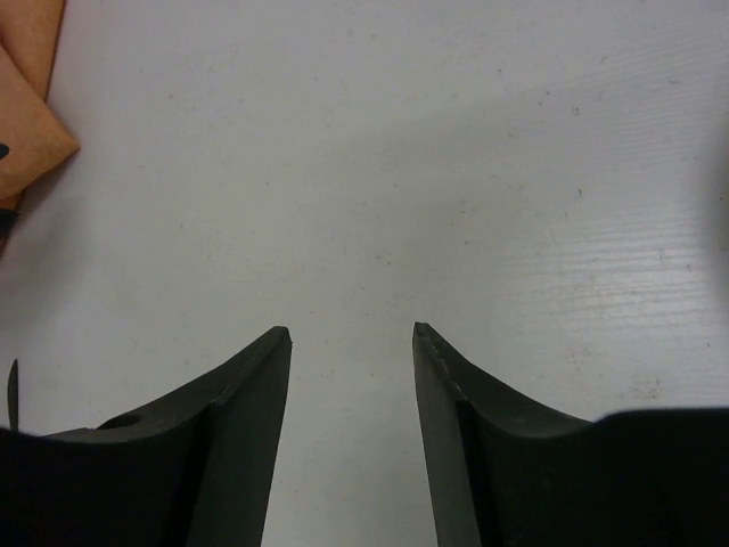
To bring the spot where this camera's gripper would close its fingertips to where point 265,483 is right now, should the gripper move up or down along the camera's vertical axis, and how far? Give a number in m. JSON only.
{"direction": "down", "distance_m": 0.032}

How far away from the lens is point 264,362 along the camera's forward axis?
0.11m

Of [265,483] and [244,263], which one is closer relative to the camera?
[265,483]

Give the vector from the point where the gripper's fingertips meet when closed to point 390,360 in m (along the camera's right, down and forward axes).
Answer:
(0.017, 0.025, 0.088)

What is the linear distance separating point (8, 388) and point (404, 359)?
0.38 m

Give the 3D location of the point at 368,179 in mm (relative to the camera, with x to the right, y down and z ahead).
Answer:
(1, -57, 263)

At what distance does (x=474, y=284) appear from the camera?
0.22 m

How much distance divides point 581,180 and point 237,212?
212 mm

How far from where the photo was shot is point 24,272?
41.9cm

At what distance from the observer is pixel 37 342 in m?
0.39

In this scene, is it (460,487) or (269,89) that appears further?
(269,89)

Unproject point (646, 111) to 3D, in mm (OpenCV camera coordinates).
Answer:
(132, -78, 210)

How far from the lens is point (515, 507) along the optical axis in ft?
0.18

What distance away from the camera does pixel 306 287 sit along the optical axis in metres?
0.27

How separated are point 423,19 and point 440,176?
0.10m

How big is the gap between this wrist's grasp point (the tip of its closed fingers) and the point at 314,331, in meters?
0.12

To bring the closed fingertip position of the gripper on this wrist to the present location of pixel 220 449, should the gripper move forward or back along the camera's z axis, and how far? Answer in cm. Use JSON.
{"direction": "back", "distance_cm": 7.1}

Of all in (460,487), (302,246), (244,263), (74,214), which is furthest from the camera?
(74,214)

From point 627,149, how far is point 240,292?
0.23 metres

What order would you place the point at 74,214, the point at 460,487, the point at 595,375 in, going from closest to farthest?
the point at 460,487
the point at 595,375
the point at 74,214

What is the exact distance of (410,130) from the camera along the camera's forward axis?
0.844 feet

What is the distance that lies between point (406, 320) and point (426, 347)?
11.8 cm

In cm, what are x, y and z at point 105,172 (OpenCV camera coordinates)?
(-22.5, -9.0, 38.5)

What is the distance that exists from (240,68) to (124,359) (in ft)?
0.77

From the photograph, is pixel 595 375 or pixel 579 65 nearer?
pixel 595 375

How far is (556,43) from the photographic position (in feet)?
0.76

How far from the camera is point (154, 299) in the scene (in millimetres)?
331
